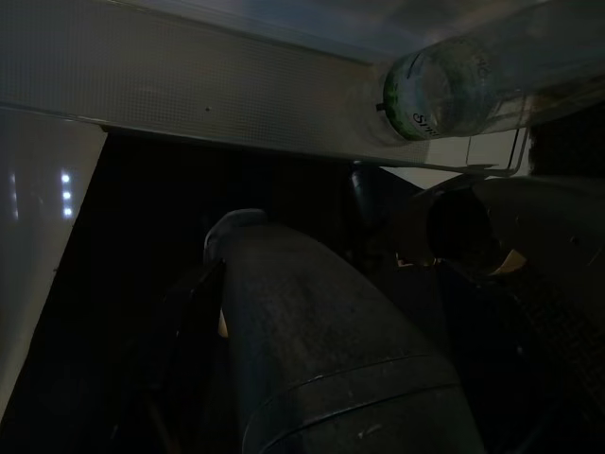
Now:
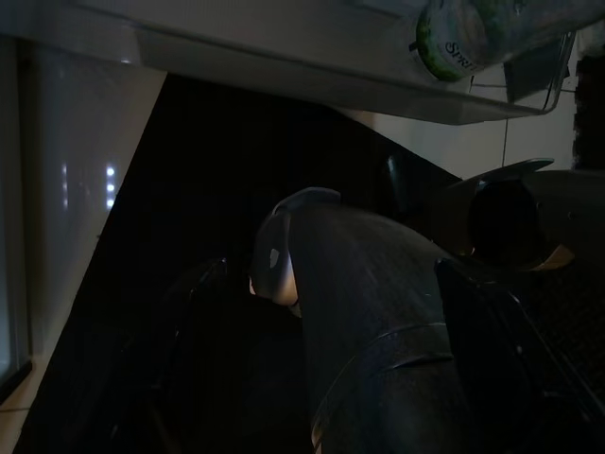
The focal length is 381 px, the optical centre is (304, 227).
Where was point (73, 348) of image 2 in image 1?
[30, 362]
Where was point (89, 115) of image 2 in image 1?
[39, 120]
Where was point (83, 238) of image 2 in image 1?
[38, 250]
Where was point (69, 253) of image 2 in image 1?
[22, 265]
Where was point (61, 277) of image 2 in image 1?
[15, 291]
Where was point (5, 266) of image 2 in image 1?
out of view
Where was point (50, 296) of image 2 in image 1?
[3, 310]
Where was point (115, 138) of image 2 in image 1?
[70, 145]
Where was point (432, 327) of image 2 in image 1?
on the gripper
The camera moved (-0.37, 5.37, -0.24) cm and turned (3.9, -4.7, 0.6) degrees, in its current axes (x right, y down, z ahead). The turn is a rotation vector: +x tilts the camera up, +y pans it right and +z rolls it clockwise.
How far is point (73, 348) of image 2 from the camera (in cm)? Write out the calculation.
Same point in image 1: (30, 362)
Lens distortion: small
Corrected for the turn = (30, 362) rotated by (-3.9, 4.7, -0.6) degrees = (70, 386)
Disparity in y = 386 - 348 = 38 px
Pixels from centre = 386 - 227 = 159 px
Depth = (focal length * move down - pixels from centre * move ahead) / disparity = (381 * 5.37 - 159 * (-0.24)) / 38 = (2045.97 - (-38.16)) / 38 = 2084.13 / 38 = 54.8 cm
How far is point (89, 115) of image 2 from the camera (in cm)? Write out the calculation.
Same point in image 1: (39, 120)
Lens distortion: small
Corrected for the turn = (39, 120) rotated by (-3.9, 4.7, -0.6) degrees = (86, 155)
Disparity in y = 155 - 115 = 40 px
Pixels from centre = 155 - 227 = -72 px
Depth = (focal length * move down - pixels from centre * move ahead) / disparity = (381 * 5.37 - (-72) * (-0.24)) / 40 = (2045.97 - 17.28) / 40 = 2028.69 / 40 = 50.7 cm
